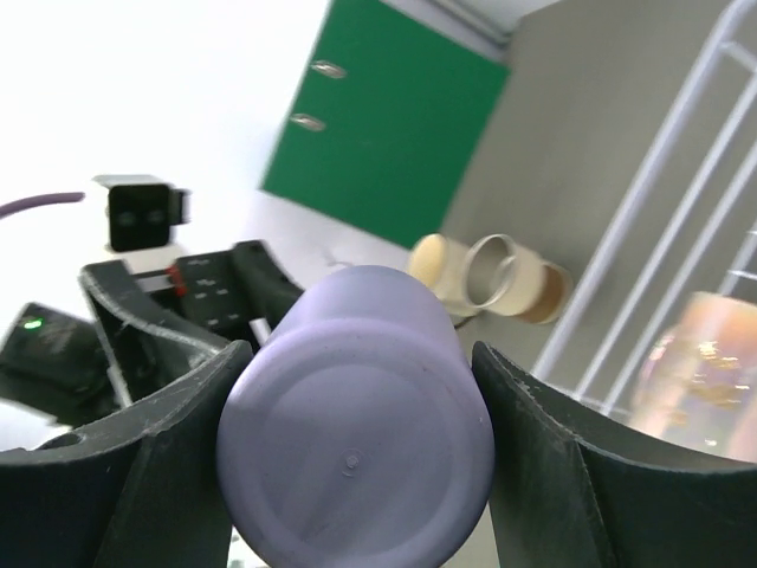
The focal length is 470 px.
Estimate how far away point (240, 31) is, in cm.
67.8
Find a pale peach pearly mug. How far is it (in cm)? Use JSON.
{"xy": [694, 401], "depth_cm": 23.0}
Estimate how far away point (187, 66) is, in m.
0.67
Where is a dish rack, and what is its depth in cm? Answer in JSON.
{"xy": [722, 46], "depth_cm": 27.5}
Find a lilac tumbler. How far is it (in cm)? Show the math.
Position in the image: (356, 450)
Opposite edges: (221, 417), (489, 417)
Size in the image = 489 - 221 = 268 px
Physical size ≈ 5.7 cm
Depth = focal length · physical size / size in the image = 470 · 5.7 / 268 = 10.0 cm
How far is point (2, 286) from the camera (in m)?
0.68
